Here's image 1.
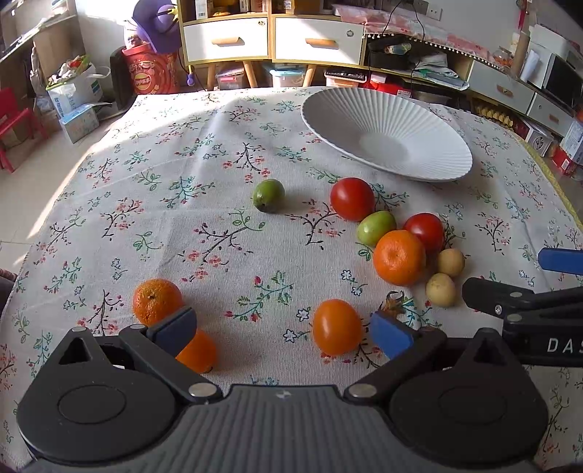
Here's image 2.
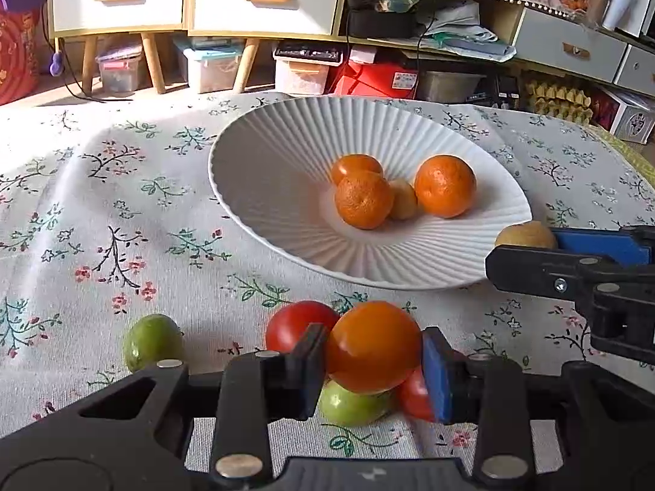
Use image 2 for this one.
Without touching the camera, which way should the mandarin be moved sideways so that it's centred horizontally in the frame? left
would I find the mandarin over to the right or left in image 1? left
